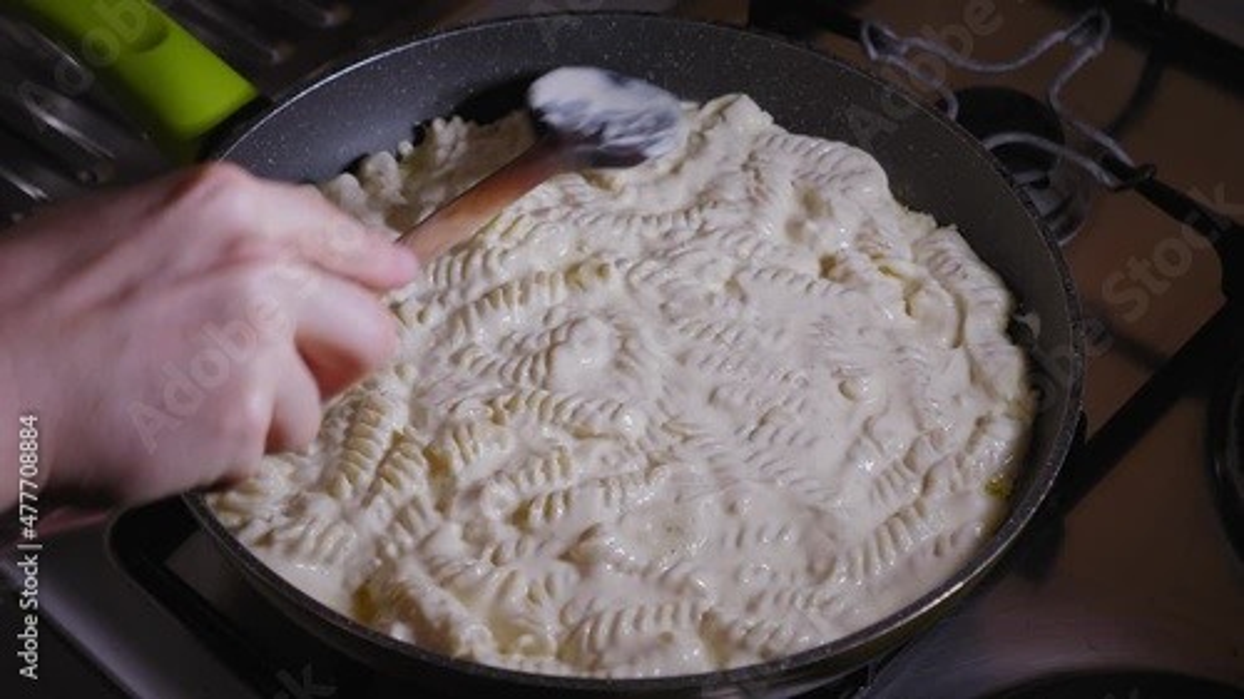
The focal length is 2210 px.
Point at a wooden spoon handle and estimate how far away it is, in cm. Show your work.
Pixel: (483, 200)
Endpoints: (411, 249), (561, 148)
Size in the image = √((561 - 411)² + (249 - 148)²) = 181 px
Physical size ≈ 5.8 cm
Depth = focal length × physical size / size in the image = 2210 × 5.8 / 181 = 70.8 cm
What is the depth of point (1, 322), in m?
0.54
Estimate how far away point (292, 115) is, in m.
0.76
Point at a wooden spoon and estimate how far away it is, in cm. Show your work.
Pixel: (563, 148)
Endpoints: (404, 245), (658, 88)
Size in the image = √((658 - 404)² + (245 - 88)²) = 299 px
Physical size ≈ 10.1 cm
Depth = focal length × physical size / size in the image = 2210 × 10.1 / 299 = 74.7 cm
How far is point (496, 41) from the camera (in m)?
0.78
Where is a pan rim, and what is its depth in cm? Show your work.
Pixel: (789, 660)
Endpoints: (185, 496), (1066, 451)
Size in the image = √((1066 - 185)² + (496 - 451)²) = 882 px
Physical size ≈ 24.8 cm
Depth = focal length × physical size / size in the image = 2210 × 24.8 / 882 = 62.1 cm
